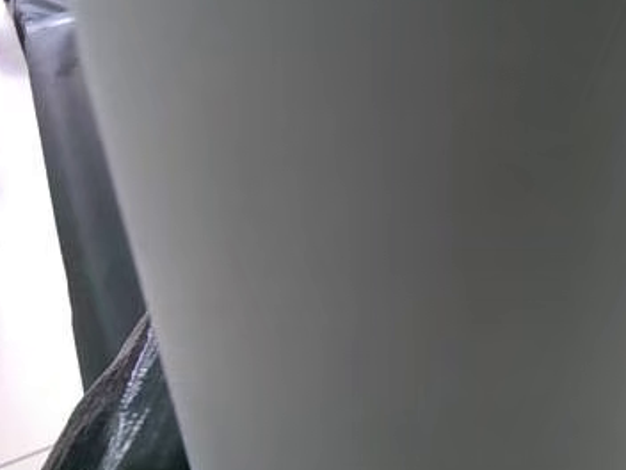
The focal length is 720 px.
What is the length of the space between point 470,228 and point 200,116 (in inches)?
0.82

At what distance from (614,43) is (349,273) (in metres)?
0.02

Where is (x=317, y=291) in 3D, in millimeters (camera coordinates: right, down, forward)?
(0, 4, 55)

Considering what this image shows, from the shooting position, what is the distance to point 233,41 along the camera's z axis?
0.156ft

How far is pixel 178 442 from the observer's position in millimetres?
63

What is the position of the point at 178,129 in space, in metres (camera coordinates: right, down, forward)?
(-0.010, -0.008, 0.053)

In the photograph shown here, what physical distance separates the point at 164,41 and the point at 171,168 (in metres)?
0.01

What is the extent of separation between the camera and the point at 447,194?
4.9cm

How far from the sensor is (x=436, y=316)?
0.05m

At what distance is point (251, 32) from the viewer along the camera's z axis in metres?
0.05

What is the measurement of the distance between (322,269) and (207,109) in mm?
15

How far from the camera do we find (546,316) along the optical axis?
0.05 m

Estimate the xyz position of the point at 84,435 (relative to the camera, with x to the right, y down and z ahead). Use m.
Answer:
(-0.020, 0.018, 0.065)

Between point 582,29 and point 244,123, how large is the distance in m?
0.02

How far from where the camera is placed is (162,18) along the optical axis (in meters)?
0.05

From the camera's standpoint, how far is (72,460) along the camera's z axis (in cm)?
6.3

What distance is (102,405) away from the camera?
66 mm
